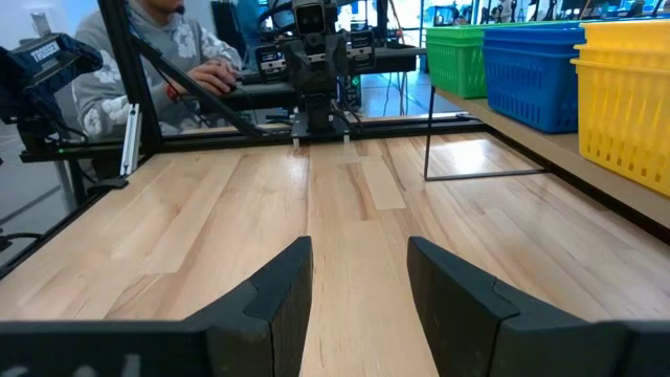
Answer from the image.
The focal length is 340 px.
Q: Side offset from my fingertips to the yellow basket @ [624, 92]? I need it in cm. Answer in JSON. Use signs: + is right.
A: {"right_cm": 14.6}
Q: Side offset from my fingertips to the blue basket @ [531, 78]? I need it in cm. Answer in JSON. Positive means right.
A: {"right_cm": 14.1}
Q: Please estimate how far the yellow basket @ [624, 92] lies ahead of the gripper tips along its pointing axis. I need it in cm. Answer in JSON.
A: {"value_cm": 9.3}
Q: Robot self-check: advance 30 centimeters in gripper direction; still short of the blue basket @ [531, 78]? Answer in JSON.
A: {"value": false}
